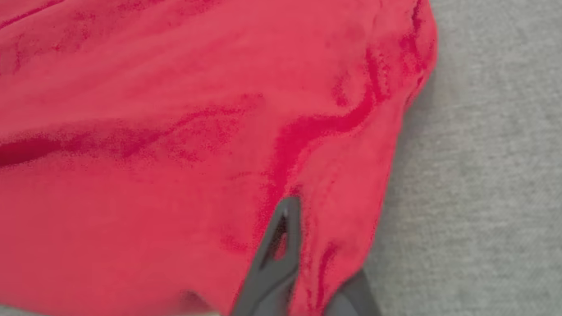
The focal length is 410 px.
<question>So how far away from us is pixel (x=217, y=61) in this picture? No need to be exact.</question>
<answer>Around 18 centimetres.</answer>
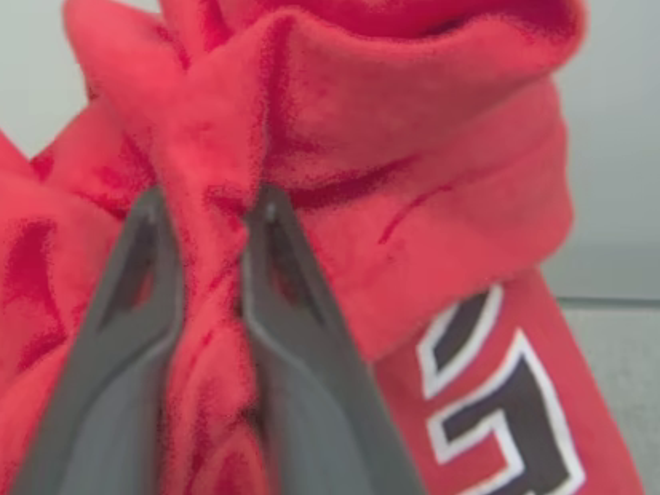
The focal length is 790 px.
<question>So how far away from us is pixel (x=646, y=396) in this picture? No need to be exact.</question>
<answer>Around 29 centimetres.</answer>
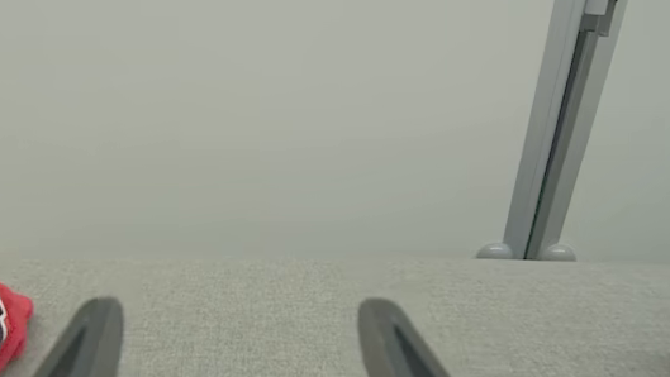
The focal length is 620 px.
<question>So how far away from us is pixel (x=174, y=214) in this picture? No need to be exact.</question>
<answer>Around 69 centimetres.</answer>
